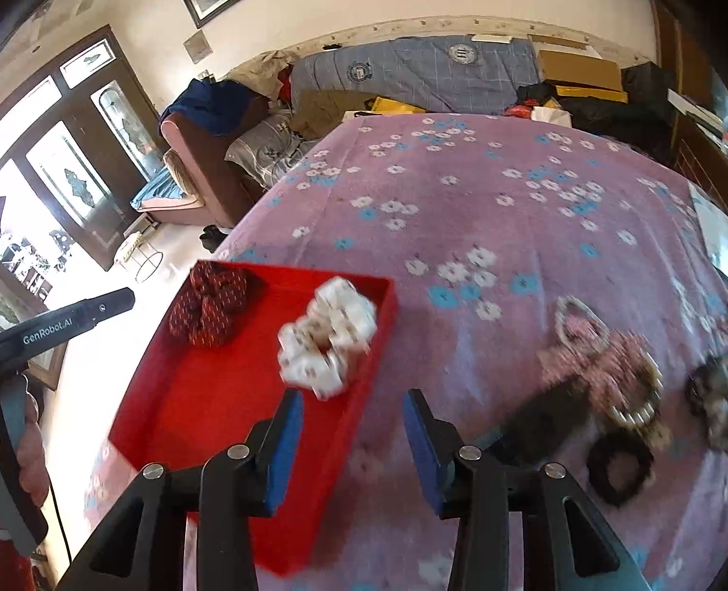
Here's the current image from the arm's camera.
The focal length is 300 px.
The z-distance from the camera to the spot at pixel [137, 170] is 93.4 in.
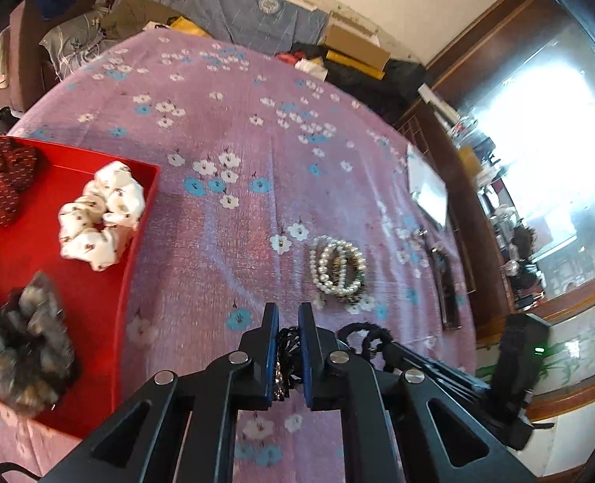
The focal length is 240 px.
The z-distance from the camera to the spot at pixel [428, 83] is 39.8 in.
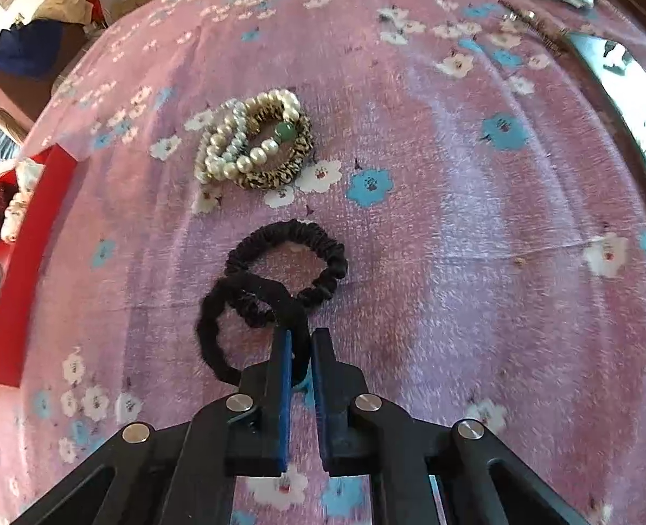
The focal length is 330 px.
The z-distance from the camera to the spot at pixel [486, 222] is 5.5 in.
